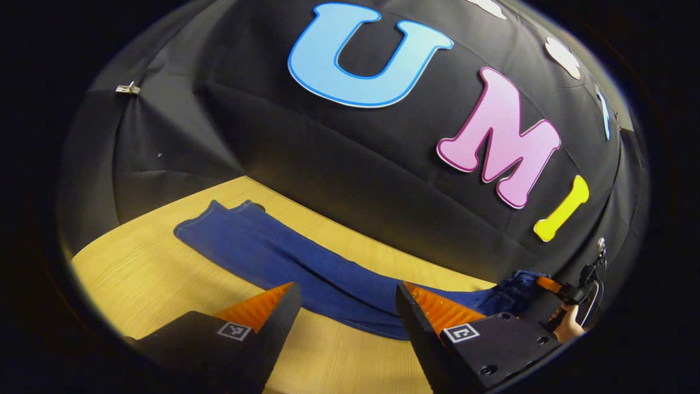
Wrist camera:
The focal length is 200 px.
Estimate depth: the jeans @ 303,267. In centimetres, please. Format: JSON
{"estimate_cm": 36.9}
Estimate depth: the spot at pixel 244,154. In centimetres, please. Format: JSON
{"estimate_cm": 53.2}
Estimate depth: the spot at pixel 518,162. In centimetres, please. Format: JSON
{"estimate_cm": 35.4}
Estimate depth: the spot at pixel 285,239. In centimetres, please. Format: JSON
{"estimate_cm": 42.0}
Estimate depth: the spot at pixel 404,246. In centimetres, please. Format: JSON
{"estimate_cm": 59.5}
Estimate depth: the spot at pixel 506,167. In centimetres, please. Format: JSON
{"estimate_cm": 36.9}
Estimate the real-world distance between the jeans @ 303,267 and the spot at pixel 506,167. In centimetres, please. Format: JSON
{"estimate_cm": 53.7}
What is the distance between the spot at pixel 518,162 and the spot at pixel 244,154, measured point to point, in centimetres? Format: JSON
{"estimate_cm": 76.6}
